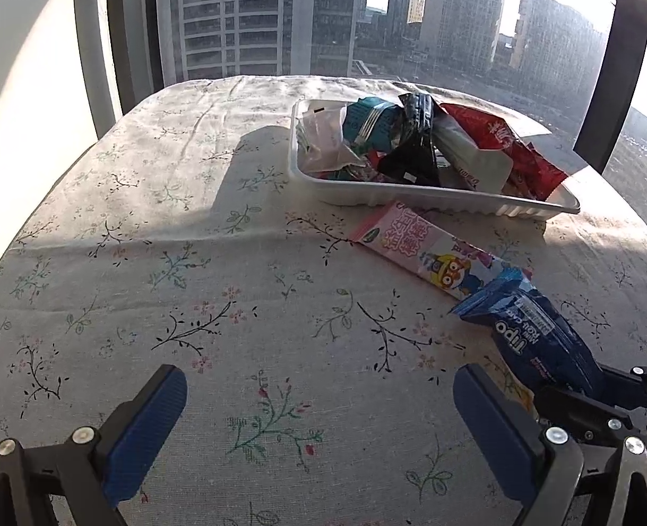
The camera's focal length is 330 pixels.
What is the range offset of the spot at x=225, y=301 behind the spot at x=172, y=441 (metres)? -> Looks like 0.059 m.
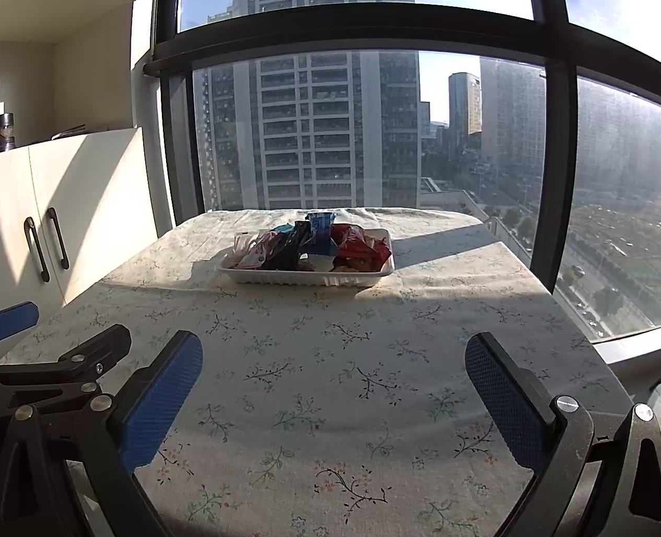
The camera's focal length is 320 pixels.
What is the range offset of the spot at x=370, y=53 behind the spot at x=533, y=436 (metres)? -> Looks like 0.661 m.
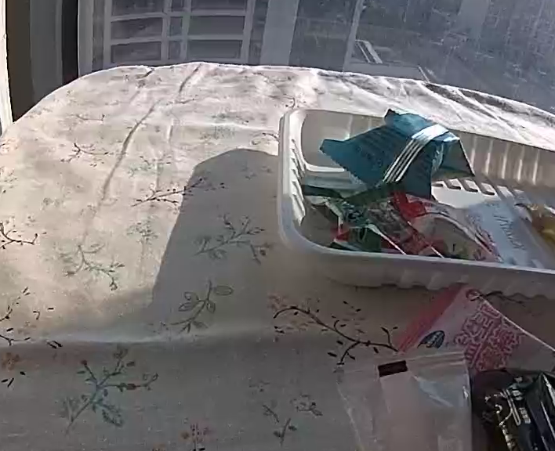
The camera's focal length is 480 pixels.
What is the range offset of the spot at x=451, y=29 behind the spot at x=446, y=387 (metres)? -> Looks like 0.459 m.
